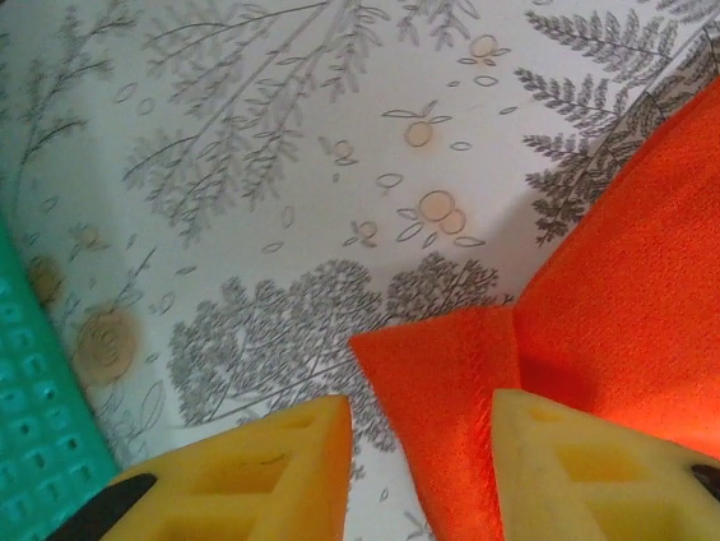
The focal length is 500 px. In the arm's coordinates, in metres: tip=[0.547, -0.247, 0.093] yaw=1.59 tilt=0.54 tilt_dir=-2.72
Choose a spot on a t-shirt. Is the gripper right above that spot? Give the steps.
T-shirt: pixel (446, 375)
Going straight down, the gripper lands at: (452, 374)
Gap right in the picture ≈ -0.002 m
Gap up in the picture ≈ 0.000 m
Picture right, in the arm's axes = (cos(yaw), sin(yaw)) = (cos(1.59), sin(1.59)) = (-0.019, 1.000)
Picture up, in the arm's axes = (-sin(yaw), cos(yaw)) = (-1.000, -0.019)
Move = gap right × picture right + gap up × picture up = -0.002 × (-0.019, 1.000) + 0.000 × (-1.000, -0.019) = (0.000, -0.002) m
New position = tip + move = (0.547, -0.247) + (0.000, -0.002) = (0.547, -0.249) m
Distance to move = √(0.000² + (-0.002)²) = 0.002 m
Lined up (within 0.02 m)? 0.002 < 0.02, so yes
